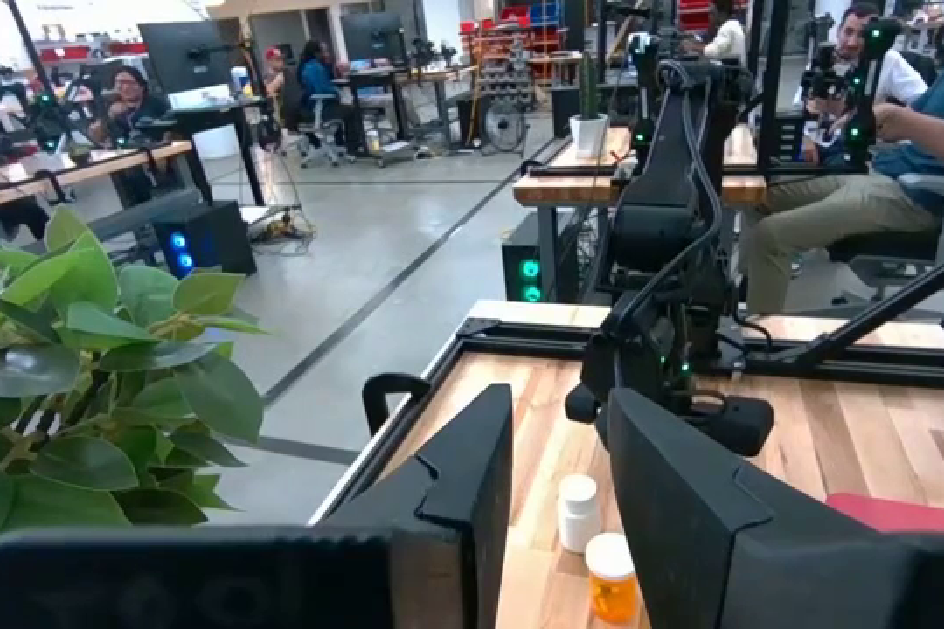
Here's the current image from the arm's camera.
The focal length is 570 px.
Towing the plant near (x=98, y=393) and the white cap near (x=607, y=549) away from the lens together, is the plant the trailing one?
yes
Suppose someone insists the white cap near (x=607, y=549) is not closer to the camera than the plant. Are they right or wrong?
right
If a sheet slid horizontally across the camera's lens and covered the white cap near (x=607, y=549) before the plant, which side did it come in from, right or left?
right
If I put my fingers on the right side of the plant, from the camera's view, are they between the plant and the white cap near (x=607, y=549)?
yes
